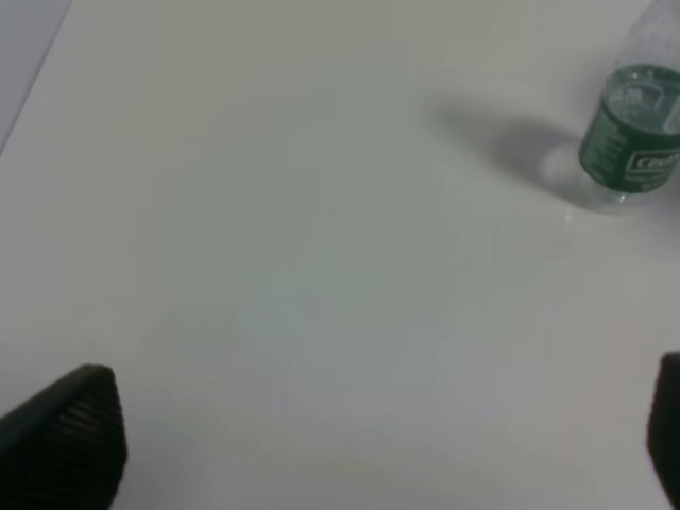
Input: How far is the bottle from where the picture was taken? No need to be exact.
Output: approx. 351 millimeters
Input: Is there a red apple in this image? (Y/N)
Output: N
